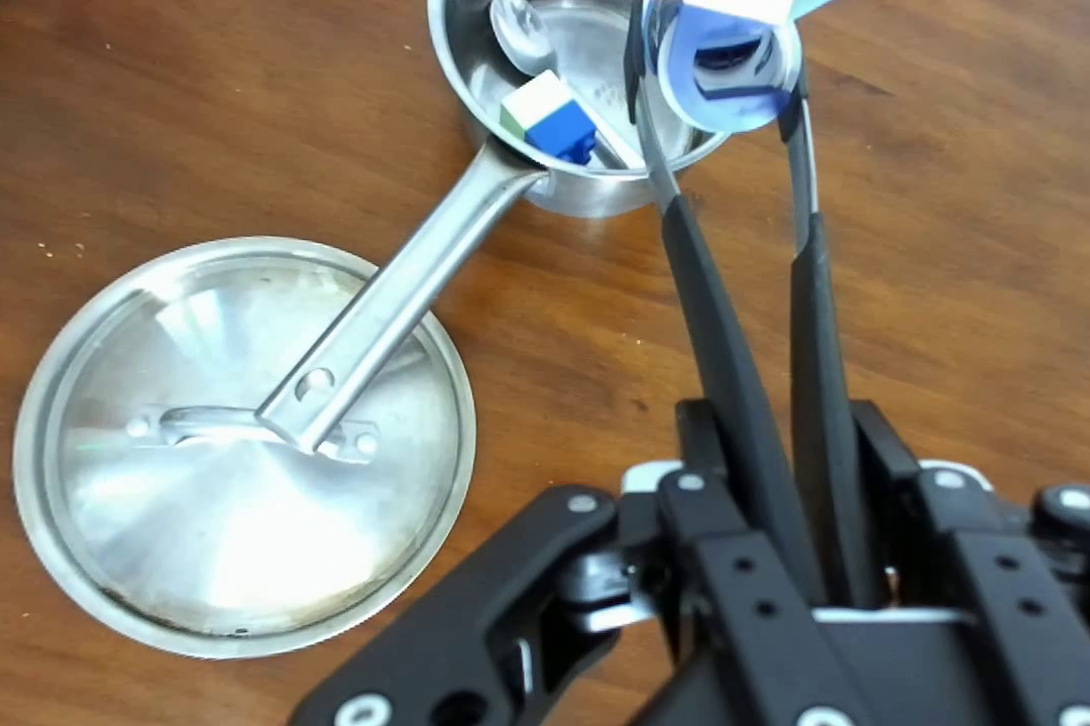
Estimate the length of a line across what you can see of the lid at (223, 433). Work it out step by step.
True size ≈ 19.4 cm
Edge pixels: (78, 312), (407, 587)
Size in the image = √((407 - 78)² + (587 - 312)²) = 429 px
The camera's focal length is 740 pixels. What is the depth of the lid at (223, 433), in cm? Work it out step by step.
Depth = focal length · true size / size in the image = 740 · 19.4 / 429 = 33.5 cm
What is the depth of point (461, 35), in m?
0.38
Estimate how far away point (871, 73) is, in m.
0.47
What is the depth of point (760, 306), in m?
0.42
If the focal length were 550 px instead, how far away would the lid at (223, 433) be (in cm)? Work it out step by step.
Depth = focal length · true size / size in the image = 550 · 19.4 / 429 = 24.9 cm
